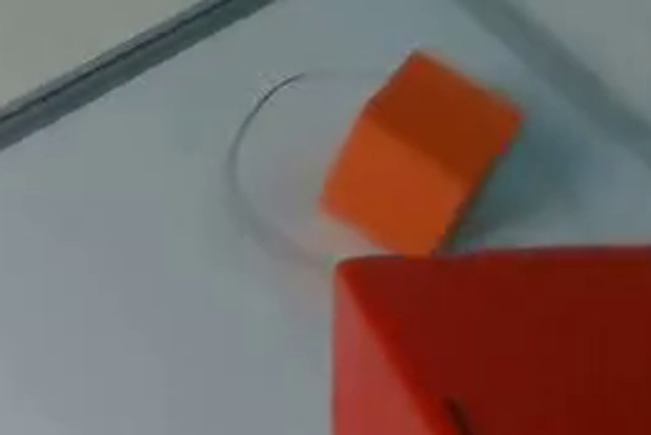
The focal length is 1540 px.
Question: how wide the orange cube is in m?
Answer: 0.051 m

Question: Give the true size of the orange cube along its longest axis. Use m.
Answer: 0.072 m

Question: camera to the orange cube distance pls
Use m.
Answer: 0.581 m

